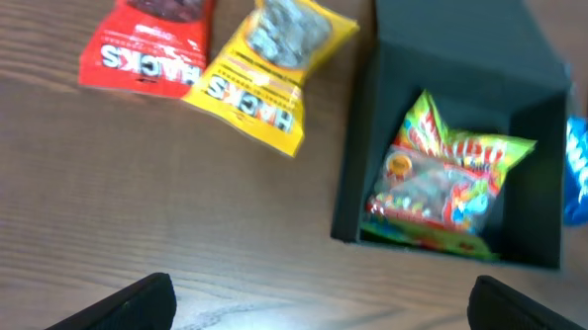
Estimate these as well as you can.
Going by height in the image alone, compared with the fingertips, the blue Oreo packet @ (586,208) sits higher.
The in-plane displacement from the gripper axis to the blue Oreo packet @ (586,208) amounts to 29.7 cm to the right and 11.4 cm down.
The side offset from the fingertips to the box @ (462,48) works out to 13.3 cm to the right.
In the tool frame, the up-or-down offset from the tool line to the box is 5.0 cm up.
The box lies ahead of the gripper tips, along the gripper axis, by 24.9 cm.
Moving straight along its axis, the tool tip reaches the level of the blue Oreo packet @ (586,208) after 23.2 cm.
